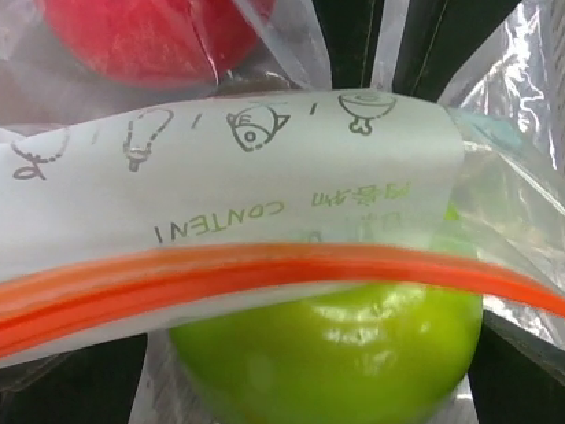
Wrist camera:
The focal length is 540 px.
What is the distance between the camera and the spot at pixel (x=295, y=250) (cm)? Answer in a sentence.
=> From the lens, the spot at pixel (x=295, y=250) is about 8.3 centimeters away.
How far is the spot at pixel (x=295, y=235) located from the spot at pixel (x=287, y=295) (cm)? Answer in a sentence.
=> The distance of the spot at pixel (x=295, y=235) from the spot at pixel (x=287, y=295) is about 1.1 centimeters.
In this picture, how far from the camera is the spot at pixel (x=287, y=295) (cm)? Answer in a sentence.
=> The camera is separated from the spot at pixel (x=287, y=295) by 8.9 centimeters.
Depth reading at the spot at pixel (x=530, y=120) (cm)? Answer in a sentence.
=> The spot at pixel (x=530, y=120) is at a depth of 19.6 centimeters.
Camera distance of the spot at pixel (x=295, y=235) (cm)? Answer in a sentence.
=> The camera is separated from the spot at pixel (x=295, y=235) by 8.5 centimeters.
